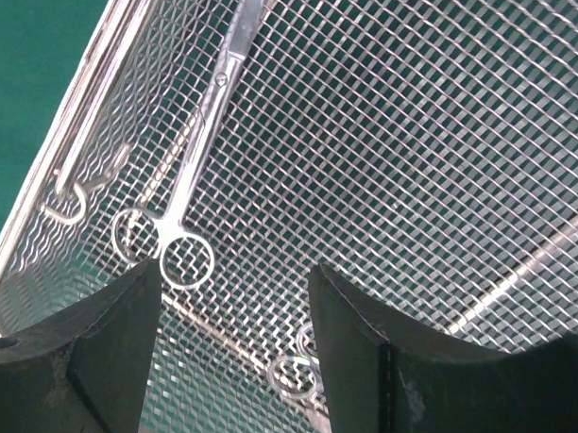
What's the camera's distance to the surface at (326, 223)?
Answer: 0.191 m.
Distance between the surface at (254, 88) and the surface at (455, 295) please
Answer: 0.131 m.
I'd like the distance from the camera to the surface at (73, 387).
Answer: 0.068 m.
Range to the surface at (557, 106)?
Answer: 0.169 m.
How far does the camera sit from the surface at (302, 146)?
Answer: 0.182 m.
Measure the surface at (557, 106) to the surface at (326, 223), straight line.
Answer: 0.099 m.
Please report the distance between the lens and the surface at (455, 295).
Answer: 0.197 m.
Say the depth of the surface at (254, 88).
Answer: 0.176 m.
